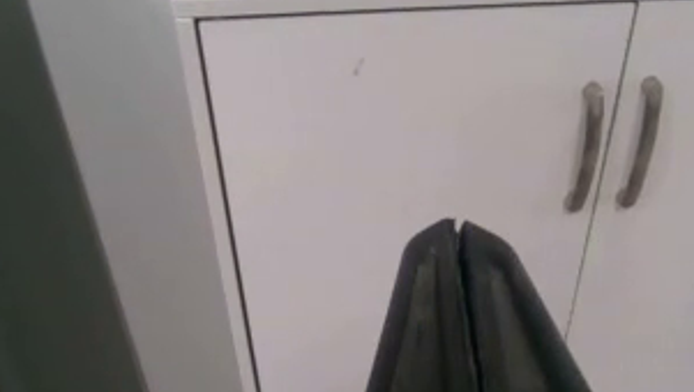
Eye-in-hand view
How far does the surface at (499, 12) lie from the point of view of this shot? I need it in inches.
15.7in or so.
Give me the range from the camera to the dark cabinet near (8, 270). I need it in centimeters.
That's 54.9cm.
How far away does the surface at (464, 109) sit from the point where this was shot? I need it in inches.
It's about 16.8in away.
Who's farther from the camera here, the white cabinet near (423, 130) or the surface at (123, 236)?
The surface at (123, 236) is further.
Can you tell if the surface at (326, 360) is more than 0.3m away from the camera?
yes
